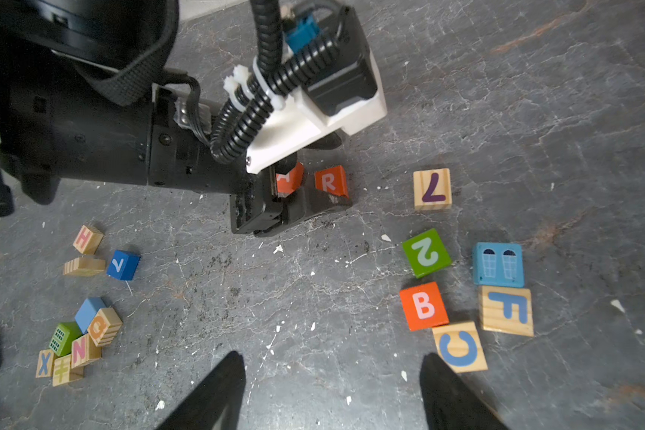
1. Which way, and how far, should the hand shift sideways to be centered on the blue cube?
Right by 4.6 inches.
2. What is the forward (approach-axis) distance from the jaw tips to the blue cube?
~3.5 inches.
